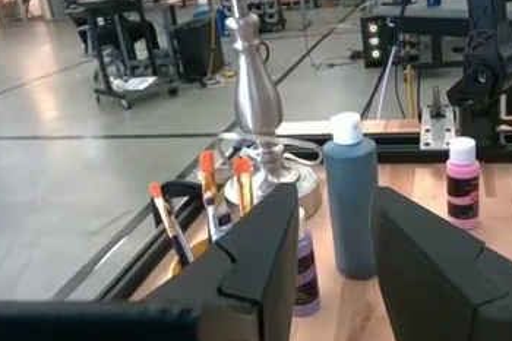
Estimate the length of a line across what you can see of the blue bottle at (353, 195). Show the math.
Actual size ≈ 16.8 cm
Edge pixels: (345, 111), (362, 279)
Apparent size = √((362 − 345)² + (279 − 111)²) = 169 px
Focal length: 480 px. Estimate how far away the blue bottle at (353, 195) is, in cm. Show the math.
Depth = focal length × actual size ÷ apparent size = 480 × 16.8 ÷ 169 = 47.7 cm
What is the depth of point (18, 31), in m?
6.071
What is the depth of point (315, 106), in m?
3.464
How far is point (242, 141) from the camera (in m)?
0.602
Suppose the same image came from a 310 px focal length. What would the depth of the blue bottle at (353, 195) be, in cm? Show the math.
Depth = focal length × actual size ÷ apparent size = 310 × 16.8 ÷ 169 = 30.8 cm
